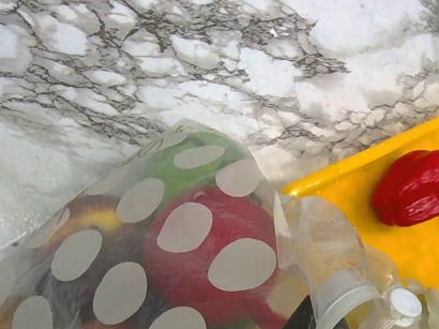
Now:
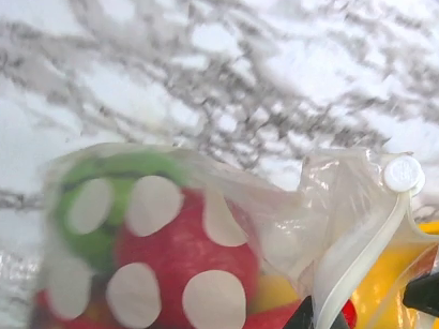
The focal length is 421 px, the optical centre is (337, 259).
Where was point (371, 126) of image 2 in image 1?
[288, 7]
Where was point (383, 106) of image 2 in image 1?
out of view
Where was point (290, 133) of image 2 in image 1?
[176, 38]
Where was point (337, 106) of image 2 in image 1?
out of view
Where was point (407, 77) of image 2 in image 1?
out of view
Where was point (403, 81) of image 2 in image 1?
out of view
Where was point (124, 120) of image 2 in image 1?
out of view
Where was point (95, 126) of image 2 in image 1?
out of view
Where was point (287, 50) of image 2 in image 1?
out of view
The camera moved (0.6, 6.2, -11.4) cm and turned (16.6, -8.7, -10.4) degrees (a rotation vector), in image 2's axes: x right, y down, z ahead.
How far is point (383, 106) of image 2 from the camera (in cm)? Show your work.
In image 1: out of view, so can't triangulate
Estimated depth ≈ 58.1 cm
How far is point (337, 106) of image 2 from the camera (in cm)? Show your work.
In image 1: out of view, so can't triangulate
Estimated depth ≈ 54.0 cm
